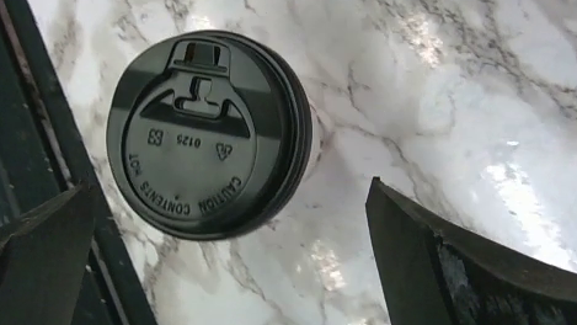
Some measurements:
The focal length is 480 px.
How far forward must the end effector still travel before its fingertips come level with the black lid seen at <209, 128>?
0.044 metres
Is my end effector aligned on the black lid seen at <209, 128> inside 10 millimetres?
no
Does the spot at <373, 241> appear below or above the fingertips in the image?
below
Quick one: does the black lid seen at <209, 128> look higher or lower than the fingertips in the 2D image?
higher
